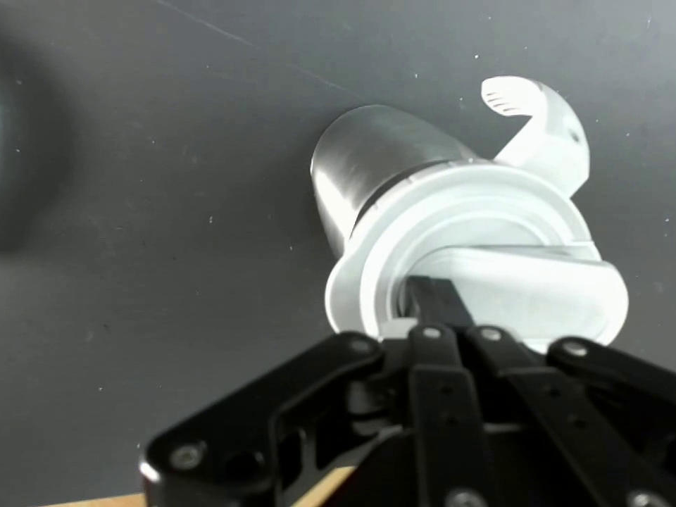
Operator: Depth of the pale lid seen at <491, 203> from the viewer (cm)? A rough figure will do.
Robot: 17 centimeters.
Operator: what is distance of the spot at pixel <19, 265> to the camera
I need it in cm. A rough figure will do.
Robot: Around 41 centimeters.
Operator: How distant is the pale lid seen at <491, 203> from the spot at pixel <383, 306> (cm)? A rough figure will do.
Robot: About 5 centimeters, straight-line.
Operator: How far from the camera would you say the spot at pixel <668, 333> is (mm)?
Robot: I'd say 469 millimeters.
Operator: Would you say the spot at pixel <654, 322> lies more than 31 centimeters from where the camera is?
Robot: yes
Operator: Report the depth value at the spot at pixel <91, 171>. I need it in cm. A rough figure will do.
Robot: The camera is 39 centimeters from the spot at pixel <91, 171>.
